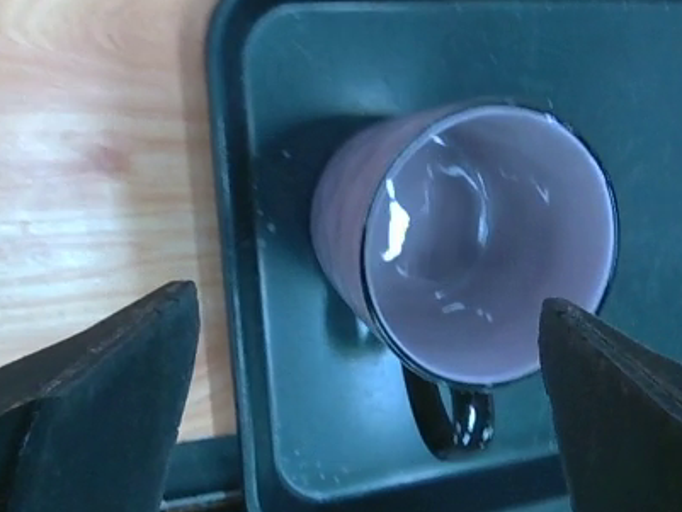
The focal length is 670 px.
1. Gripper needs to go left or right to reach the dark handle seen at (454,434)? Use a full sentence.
The dark handle seen at (454,434) is positioned to the gripper's right.
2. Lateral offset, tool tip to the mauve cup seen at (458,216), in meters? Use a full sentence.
The horizontal offset in the image from the tool tip to the mauve cup seen at (458,216) is 0.036 meters to the right.
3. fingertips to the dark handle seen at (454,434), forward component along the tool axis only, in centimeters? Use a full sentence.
Along the gripper's pointing direction, the dark handle seen at (454,434) lies ahead of the fingertips by 1.1 centimeters.
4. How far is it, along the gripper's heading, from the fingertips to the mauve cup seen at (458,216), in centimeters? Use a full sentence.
In the gripper's forward direction, the gap from the tips to the mauve cup seen at (458,216) measures 10.0 centimeters.
